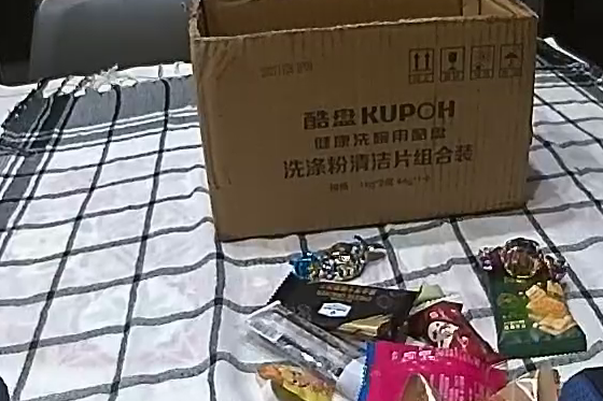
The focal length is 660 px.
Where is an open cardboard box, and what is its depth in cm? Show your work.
Location: (364, 109)
Opposite edges: (200, 121), (533, 84)
Size in pixels = sqrt((533 - 200)^2 + (121 - 84)^2) = 335 px
Actual size ≈ 22.8 cm
Depth = focal length * actual size / size in pixels = 660 * 22.8 / 335 = 44.9 cm
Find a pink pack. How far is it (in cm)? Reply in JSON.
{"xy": [426, 381], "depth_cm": 27.7}
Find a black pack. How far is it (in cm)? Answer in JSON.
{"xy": [345, 301], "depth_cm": 37.6}
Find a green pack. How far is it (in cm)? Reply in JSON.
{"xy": [533, 313], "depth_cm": 35.9}
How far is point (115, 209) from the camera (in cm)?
53.1
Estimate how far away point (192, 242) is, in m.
0.479
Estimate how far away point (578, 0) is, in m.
3.135
